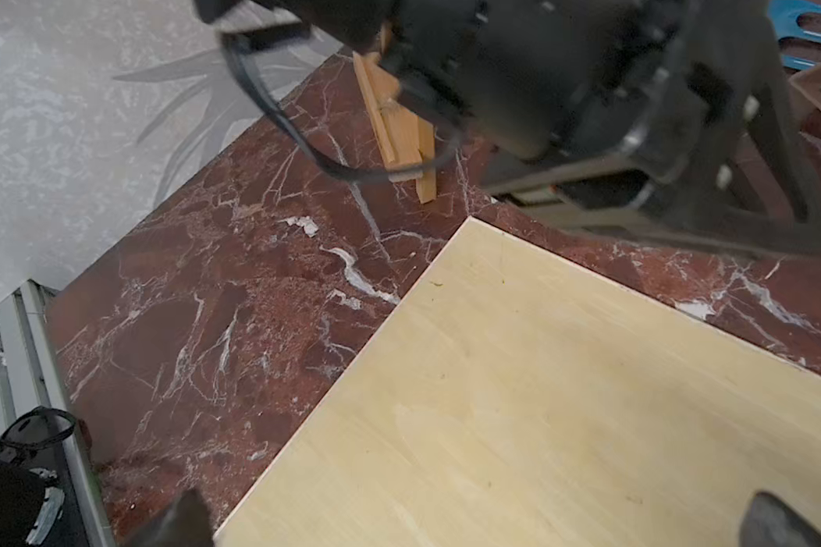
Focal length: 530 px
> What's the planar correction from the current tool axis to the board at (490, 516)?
0.3 in to the right and 6.6 in down.
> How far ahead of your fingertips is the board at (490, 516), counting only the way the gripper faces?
Approximately 4.7 in.
